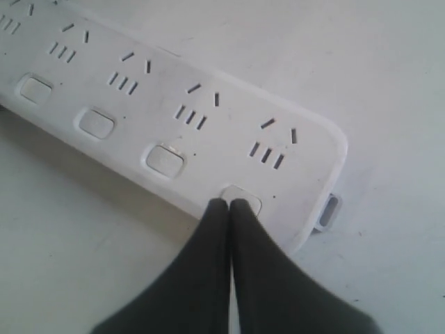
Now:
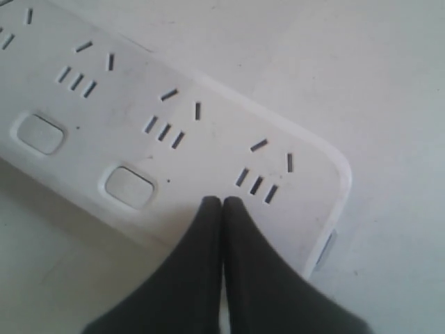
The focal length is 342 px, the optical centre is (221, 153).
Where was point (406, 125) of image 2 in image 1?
[406, 119]
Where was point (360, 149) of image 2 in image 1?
[364, 141]
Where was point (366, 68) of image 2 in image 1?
[366, 74]
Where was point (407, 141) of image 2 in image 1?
[407, 133]
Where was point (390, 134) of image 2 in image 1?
[391, 128]
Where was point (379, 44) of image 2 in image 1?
[377, 54]
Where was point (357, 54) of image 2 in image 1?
[357, 63]
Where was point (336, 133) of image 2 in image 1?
[342, 128]
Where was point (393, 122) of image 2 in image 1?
[394, 117]
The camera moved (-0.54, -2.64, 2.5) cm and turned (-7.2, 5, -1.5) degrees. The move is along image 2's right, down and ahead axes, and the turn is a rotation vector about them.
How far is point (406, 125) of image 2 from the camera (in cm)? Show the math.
In image 1: (406, 119)
Lens distortion: small
Without the rotation = (406, 119) rotated by (7.2, -5, 1.5) degrees = (373, 82)
Parallax in y = 82 - 125 = -43 px
Pixels from centre = 82 - 153 = -71 px
Depth = (focal length * move down - pixels from centre * move ahead) / parallax = (342 * (-2.64) - (-71) * 2.5) / (-43) = (-902.88 - (-177.5)) / (-43) = -725.38 / (-43) = 16.9 cm
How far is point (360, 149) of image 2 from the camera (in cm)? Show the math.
In image 1: (364, 141)
Lens distortion: small
Without the rotation = (364, 141) rotated by (7.2, -5, 1.5) degrees = (332, 102)
Parallax in y = 102 - 149 = -47 px
Pixels from centre = 102 - 153 = -51 px
Depth = (focal length * move down - pixels from centre * move ahead) / parallax = (342 * (-2.64) - (-51) * 2.5) / (-47) = (-902.88 - (-127.5)) / (-47) = -775.38 / (-47) = 16.5 cm
